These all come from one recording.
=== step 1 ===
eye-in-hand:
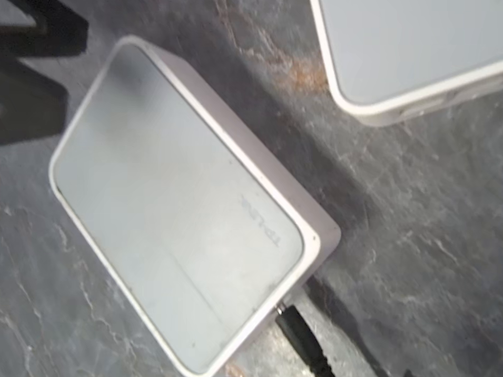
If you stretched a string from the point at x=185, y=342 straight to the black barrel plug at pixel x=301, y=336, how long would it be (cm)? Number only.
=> 4.1
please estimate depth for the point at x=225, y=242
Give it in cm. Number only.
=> 11.9
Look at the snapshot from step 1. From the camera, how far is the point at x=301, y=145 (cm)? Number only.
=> 12.8
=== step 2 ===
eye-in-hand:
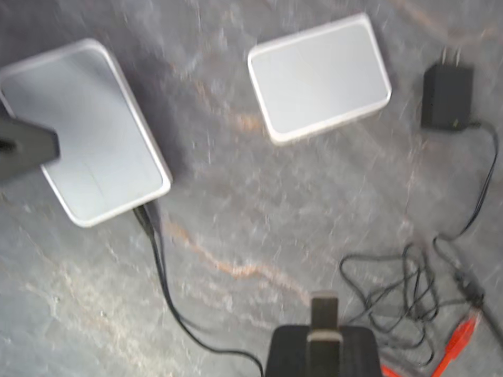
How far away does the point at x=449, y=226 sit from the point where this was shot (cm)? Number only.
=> 28.7
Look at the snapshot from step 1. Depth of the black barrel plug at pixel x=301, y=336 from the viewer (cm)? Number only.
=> 11.5
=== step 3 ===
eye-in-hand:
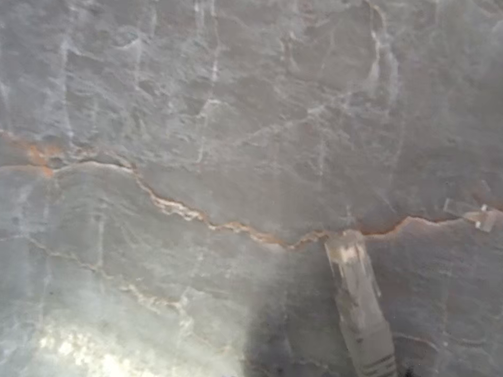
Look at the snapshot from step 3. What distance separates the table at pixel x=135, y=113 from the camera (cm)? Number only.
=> 10.9
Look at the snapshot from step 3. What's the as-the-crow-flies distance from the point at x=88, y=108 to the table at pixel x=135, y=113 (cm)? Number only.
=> 1.4
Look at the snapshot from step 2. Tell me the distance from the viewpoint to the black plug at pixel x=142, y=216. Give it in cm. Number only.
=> 29.9
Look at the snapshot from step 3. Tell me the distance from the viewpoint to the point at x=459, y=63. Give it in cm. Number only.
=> 8.5
